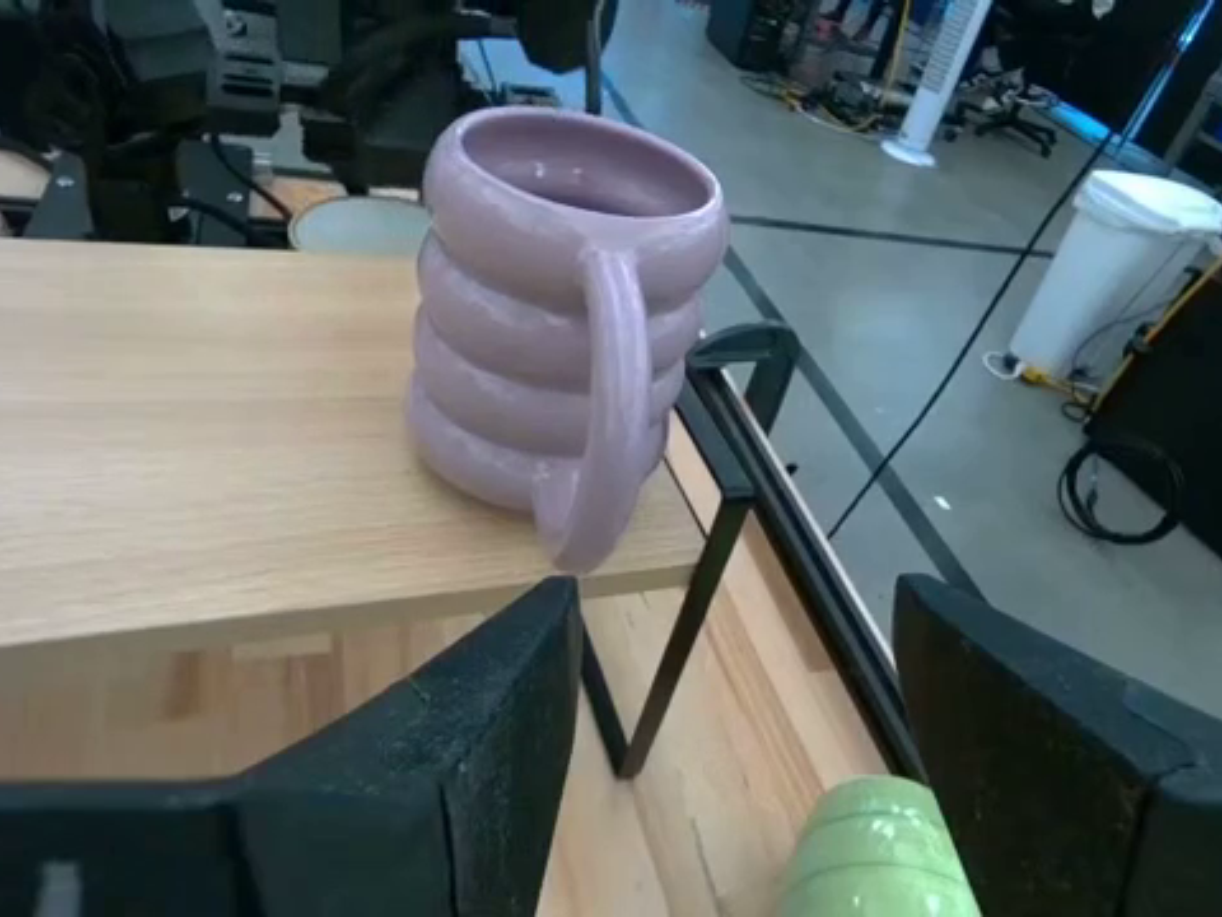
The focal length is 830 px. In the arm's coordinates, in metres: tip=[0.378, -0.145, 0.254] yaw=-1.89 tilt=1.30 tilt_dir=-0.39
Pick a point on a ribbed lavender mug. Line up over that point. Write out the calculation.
Ribbed lavender mug: at (576, 243)
Where the gripper would land: below the picture
Gap right in the picture ≈ -0.034 m
Gap up in the picture ≈ 0.115 m
Picture right, in the arm's axes = (cos(yaw), sin(yaw)) = (cos(-1.89), sin(-1.89)) = (-0.314, -0.949)
Picture up, in the arm's axes = (-sin(yaw), cos(yaw)) = (0.949, -0.314)
Move = gap right × picture right + gap up × picture up = -0.034 × (-0.314, -0.949) + 0.115 × (0.949, -0.314) = (0.120, -0.004) m
Target = tip + move = (0.378, -0.145) + (0.120, -0.004) = (0.498, -0.149) m
Distance to move = √(0.120² + (-0.004)²) = 0.120 m
Already lined up (within 0.02 m)? 0.120 ≥ 0.02, so no
